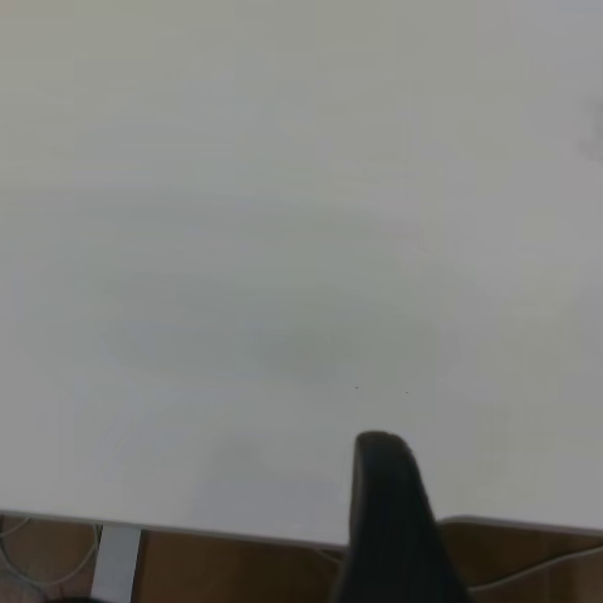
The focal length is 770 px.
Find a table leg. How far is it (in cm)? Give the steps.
Pixel: (116, 567)
Endpoints: (95, 560), (135, 566)
Span in pixels = sqrt((135 - 95)**2 + (566 - 560)**2) = 40 px
Real span ~ 7.4 cm
Depth = focal length * real span / span in pixels = 770 * 7.4 / 40 = 142.4 cm
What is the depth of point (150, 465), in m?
0.48
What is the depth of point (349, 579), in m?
0.09
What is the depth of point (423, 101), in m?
0.60
